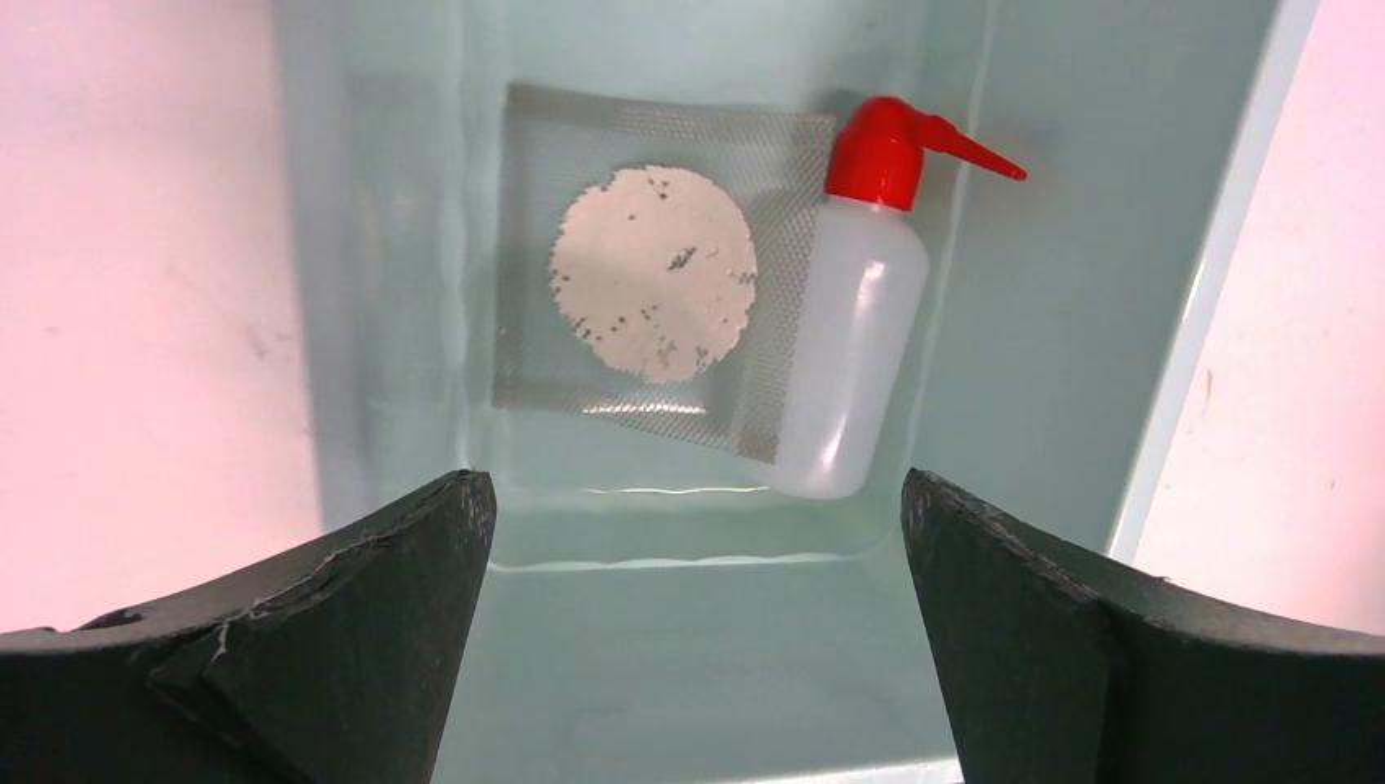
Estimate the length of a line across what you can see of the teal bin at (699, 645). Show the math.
True span ≈ 30.1 cm
Edge pixels: (312, 392), (1183, 392)
Apparent span = 1183 − 312 = 871 px
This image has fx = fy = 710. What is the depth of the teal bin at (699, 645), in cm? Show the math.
Depth = focal length × true span / apparent span = 710 × 30.1 / 871 = 24.5 cm
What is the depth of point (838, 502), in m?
0.328
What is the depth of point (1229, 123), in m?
0.164
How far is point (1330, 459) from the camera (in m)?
0.405
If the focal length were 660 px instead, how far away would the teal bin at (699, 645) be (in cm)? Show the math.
Depth = focal length × true span / apparent span = 660 × 30.1 / 871 = 22.8 cm
